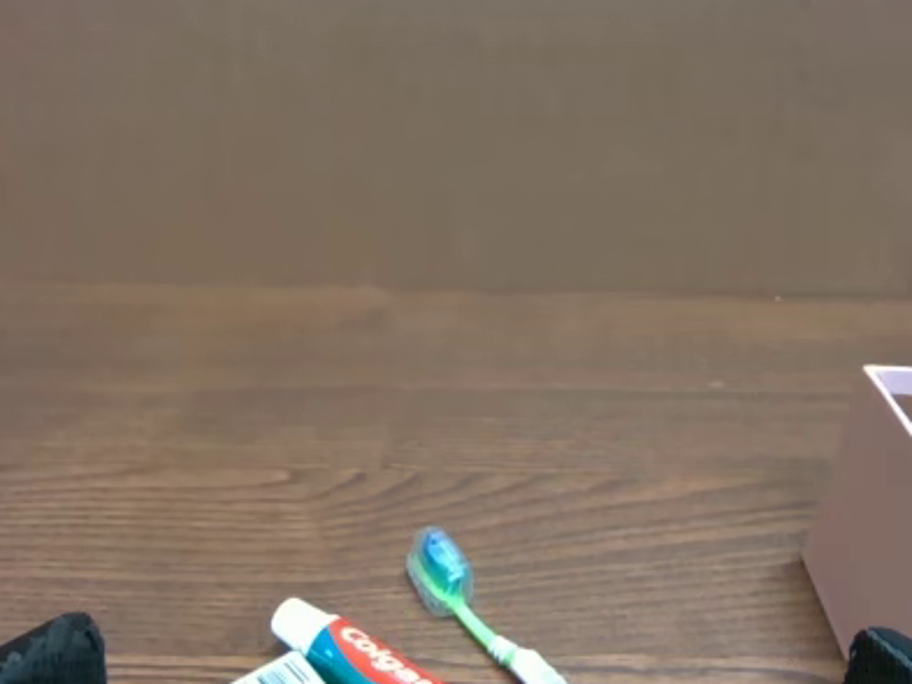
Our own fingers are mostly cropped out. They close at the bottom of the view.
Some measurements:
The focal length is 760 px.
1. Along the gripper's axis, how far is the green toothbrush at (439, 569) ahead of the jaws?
18.3 centimeters along the approach axis.
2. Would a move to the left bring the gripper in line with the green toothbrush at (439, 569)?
yes
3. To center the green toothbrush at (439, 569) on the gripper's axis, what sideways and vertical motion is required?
The gripper should go 1.6 centimeters left and 13.7 centimeters down.
